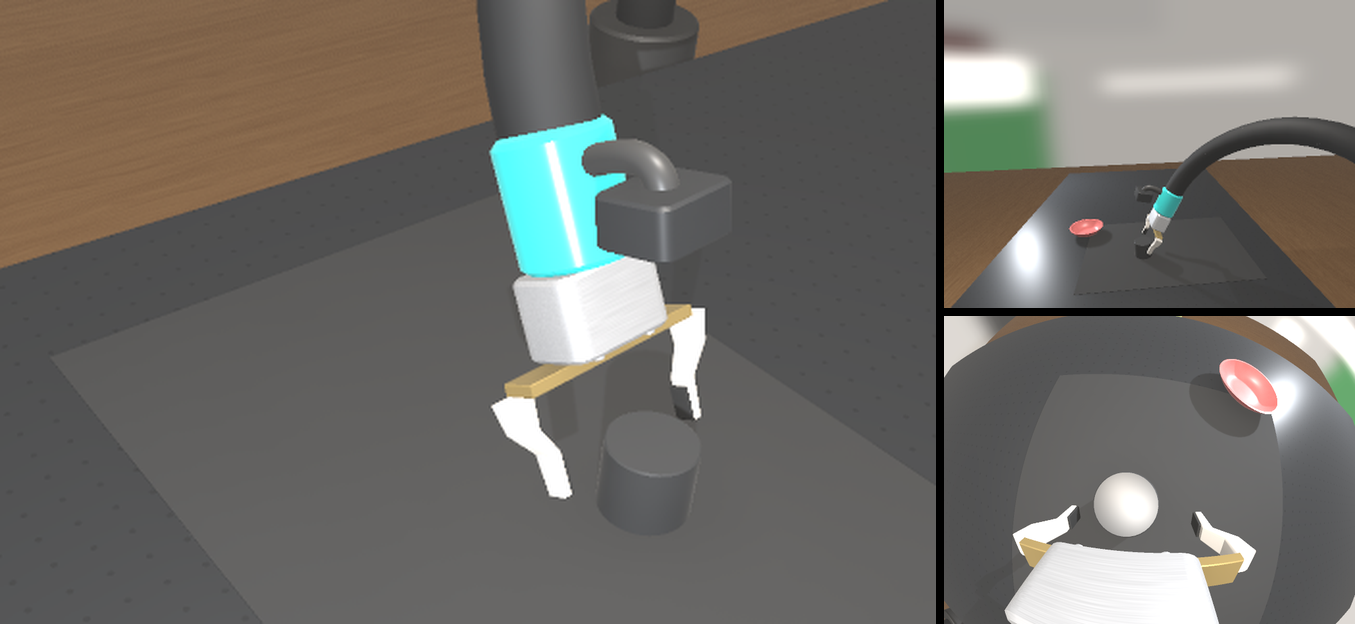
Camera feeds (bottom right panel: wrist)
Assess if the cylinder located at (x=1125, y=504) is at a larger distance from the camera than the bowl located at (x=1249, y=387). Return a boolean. False
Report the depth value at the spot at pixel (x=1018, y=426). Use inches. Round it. 6 in.
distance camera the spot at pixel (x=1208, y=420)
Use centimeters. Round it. 17 cm.
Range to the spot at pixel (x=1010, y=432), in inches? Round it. 6 in.
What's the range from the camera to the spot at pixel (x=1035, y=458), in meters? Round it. 0.15 m.
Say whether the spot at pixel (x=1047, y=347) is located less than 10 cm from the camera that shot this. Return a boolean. False
